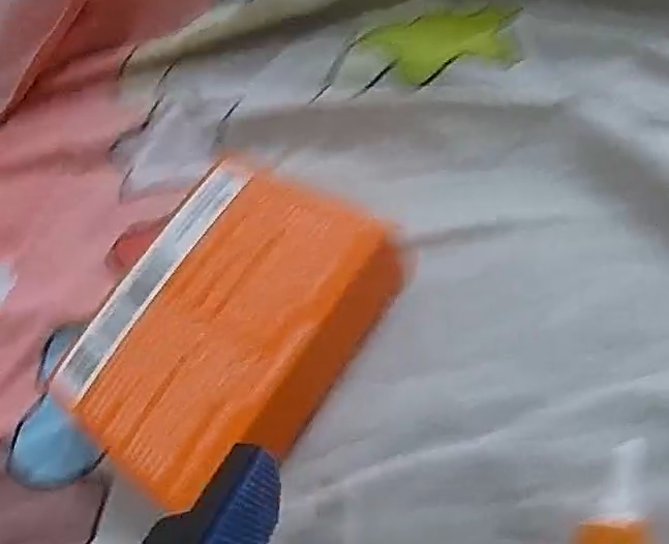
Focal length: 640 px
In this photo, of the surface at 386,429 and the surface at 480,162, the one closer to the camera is the surface at 386,429.
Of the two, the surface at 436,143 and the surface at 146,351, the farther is the surface at 436,143.
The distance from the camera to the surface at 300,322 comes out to 17.0 cm.
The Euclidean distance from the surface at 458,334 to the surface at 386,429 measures 3.4 cm.
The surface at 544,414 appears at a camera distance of 15.5 cm.
